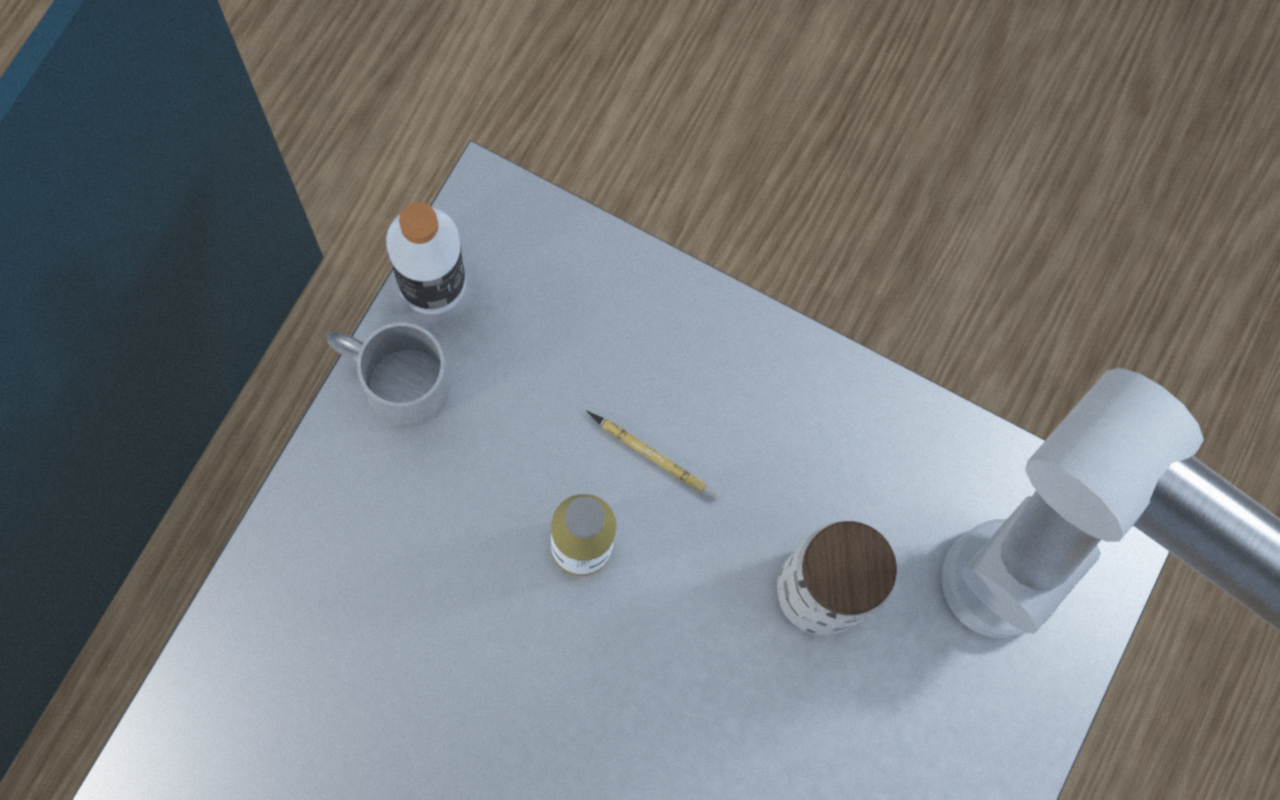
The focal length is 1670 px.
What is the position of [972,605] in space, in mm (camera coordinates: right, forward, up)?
(275, 1386, -170)

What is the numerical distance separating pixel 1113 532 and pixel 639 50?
1.460 metres

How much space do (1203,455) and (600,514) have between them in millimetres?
1251

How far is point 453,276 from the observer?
4.561 feet

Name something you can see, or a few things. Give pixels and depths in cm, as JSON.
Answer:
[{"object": "mug", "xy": [399, 372], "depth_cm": 143.9}, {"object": "pen", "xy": [655, 456], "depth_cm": 142.8}]

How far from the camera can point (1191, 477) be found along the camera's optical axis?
3.364 ft

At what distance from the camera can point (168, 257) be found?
5.670 ft

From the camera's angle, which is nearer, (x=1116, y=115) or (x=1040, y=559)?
(x=1040, y=559)

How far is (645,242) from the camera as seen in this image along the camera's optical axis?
4.866ft

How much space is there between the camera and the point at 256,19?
7.621 feet

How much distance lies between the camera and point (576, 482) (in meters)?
1.429

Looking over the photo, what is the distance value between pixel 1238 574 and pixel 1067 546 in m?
0.146

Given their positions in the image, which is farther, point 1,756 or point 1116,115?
point 1116,115

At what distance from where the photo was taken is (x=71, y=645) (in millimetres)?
2061

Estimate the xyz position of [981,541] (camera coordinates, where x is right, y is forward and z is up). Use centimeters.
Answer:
(28.5, 139.9, -11.8)

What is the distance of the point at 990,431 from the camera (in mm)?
1459

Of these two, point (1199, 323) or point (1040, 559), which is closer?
point (1040, 559)

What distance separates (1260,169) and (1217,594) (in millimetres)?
607
